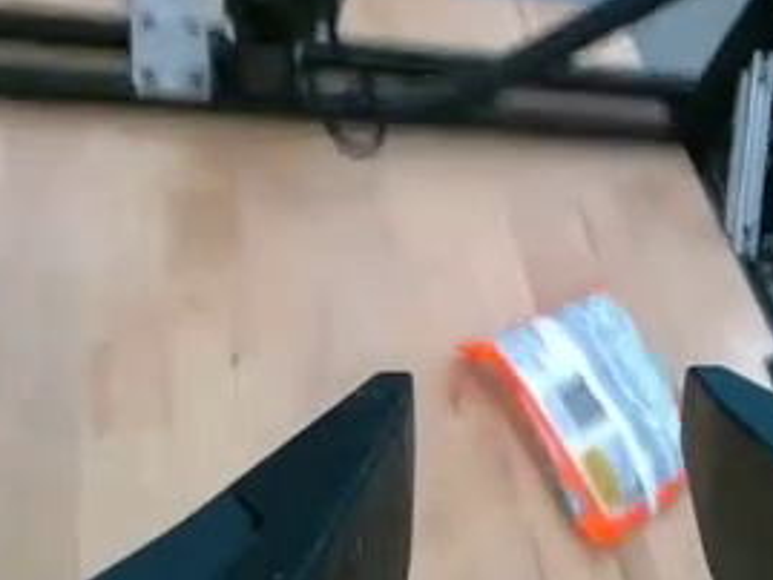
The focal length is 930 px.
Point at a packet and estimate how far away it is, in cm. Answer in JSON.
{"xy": [573, 366], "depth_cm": 55.4}
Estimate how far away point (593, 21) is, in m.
0.65
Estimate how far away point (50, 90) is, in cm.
59.2
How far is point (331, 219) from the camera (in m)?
0.61
